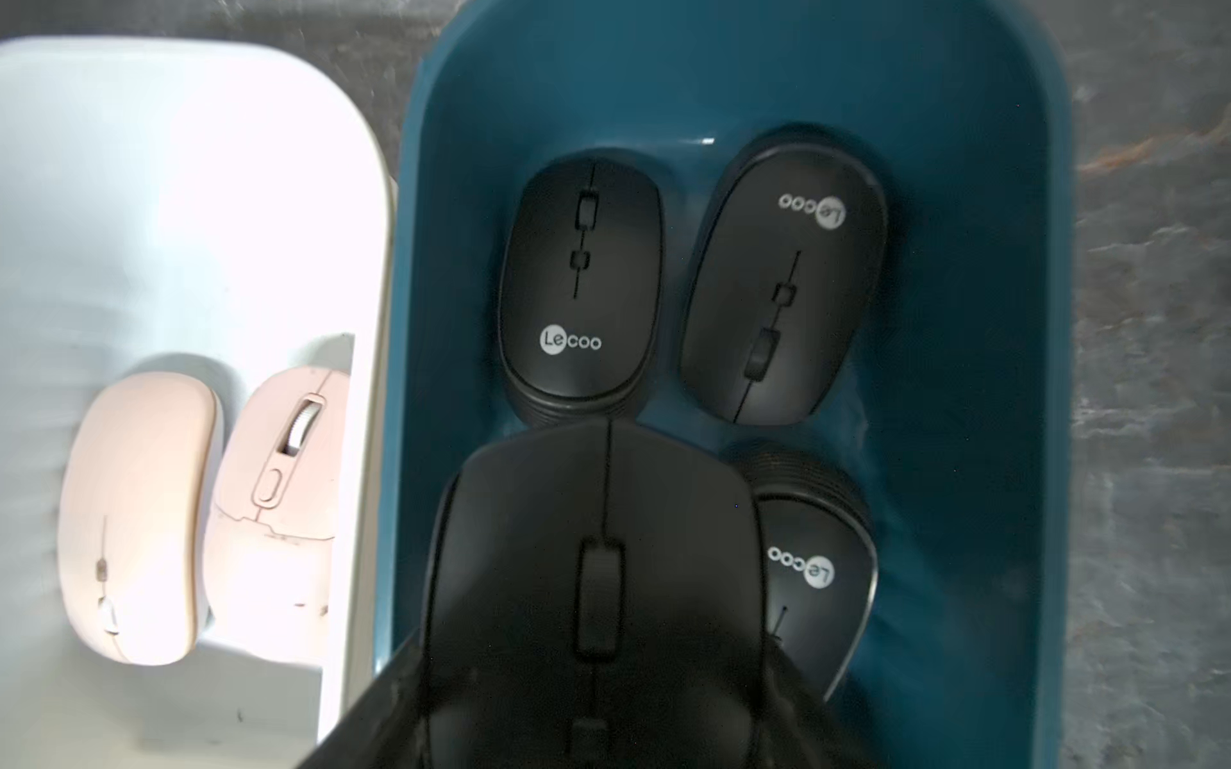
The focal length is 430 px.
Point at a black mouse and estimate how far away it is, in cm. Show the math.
Location: (583, 257)
Edge pixels: (500, 286), (658, 299)
Span in pixels = sqrt((658 - 500)^2 + (299 - 286)^2) = 159 px
Real span: about 5.4 cm
Distance from the camera = focal length * real span / span in pixels = 430 * 5.4 / 159 = 14.6 cm
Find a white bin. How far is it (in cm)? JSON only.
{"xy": [194, 182], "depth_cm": 16.2}
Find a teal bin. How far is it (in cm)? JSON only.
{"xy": [660, 84], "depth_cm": 14.3}
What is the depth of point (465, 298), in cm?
13.8
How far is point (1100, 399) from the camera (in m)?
0.158
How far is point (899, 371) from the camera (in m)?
0.145
